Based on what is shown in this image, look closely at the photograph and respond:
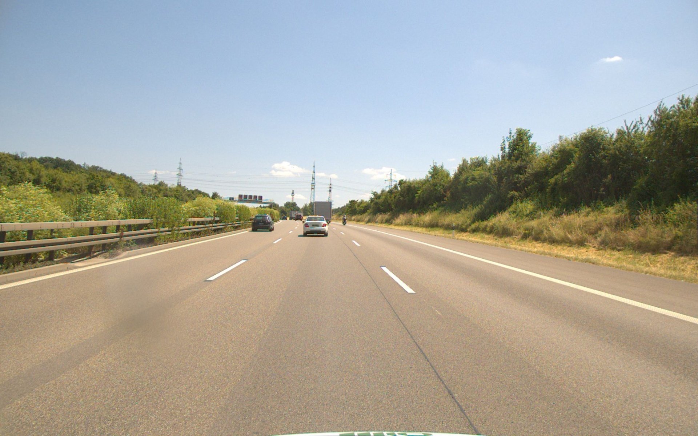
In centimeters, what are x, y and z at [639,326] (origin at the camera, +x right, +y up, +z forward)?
(411, -154, 848)

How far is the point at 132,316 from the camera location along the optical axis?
28.8 feet

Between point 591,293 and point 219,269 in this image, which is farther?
point 219,269

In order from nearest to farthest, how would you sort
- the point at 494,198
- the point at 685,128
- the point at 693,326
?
the point at 693,326 < the point at 685,128 < the point at 494,198

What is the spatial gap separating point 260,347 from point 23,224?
10914 millimetres

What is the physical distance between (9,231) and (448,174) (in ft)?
226

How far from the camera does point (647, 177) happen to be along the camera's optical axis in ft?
97.9

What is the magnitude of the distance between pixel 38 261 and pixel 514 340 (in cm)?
1401

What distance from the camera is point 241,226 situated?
5478 centimetres

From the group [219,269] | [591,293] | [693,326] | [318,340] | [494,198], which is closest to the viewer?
[318,340]

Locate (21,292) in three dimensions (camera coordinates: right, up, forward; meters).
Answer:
(-6.48, -1.44, 11.44)

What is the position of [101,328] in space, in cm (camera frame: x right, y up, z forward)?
(-337, -145, 782)

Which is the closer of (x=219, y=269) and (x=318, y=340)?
(x=318, y=340)

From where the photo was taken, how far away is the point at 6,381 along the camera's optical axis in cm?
537

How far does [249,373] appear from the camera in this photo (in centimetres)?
579

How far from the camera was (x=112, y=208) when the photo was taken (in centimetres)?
2336

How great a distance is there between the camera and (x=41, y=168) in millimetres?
71193

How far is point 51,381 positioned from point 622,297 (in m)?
10.1

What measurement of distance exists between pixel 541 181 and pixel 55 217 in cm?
3678

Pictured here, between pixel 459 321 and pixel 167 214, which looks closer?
pixel 459 321

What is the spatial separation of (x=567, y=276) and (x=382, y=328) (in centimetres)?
905

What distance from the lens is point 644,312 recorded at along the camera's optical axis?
9639mm

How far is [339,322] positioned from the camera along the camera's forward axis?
851 centimetres
